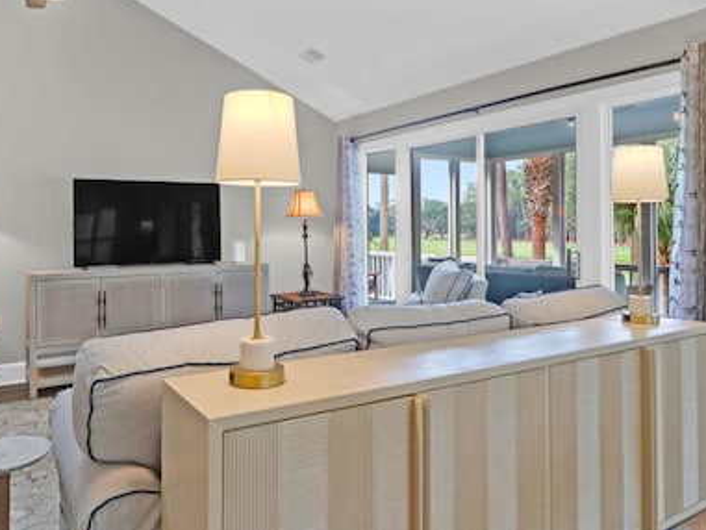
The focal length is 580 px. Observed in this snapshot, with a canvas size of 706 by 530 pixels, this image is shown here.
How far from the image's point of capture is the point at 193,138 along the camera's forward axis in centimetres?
530

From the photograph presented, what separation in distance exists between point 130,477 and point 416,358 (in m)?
0.79

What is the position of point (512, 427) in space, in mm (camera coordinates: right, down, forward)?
(429, 435, 1614)

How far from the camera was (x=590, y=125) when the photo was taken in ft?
12.3

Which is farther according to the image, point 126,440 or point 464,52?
point 464,52

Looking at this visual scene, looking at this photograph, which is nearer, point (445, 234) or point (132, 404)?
point (132, 404)

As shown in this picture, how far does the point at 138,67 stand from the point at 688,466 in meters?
4.90

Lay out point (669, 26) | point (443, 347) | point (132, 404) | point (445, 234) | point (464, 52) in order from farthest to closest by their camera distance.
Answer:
point (445, 234) > point (464, 52) > point (669, 26) > point (443, 347) > point (132, 404)

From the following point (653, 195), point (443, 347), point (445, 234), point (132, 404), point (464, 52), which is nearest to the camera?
point (132, 404)

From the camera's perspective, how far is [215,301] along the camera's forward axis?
16.3ft

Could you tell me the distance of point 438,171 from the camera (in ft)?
17.2

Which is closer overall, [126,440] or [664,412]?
[126,440]

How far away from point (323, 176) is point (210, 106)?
1.41 meters

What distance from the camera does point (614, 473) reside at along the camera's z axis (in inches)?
75.1

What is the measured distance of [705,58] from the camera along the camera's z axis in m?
3.02

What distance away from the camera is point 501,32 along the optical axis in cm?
392

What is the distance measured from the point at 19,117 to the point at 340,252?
10.3 feet

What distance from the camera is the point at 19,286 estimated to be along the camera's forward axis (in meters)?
4.57

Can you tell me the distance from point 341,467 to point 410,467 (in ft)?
0.63

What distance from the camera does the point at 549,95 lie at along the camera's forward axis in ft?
13.1

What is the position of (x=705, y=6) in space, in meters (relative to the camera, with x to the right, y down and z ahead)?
(1.91, -1.41, 3.12)

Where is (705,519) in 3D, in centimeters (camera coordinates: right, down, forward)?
(151, 109, 263)

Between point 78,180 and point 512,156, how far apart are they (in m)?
3.49
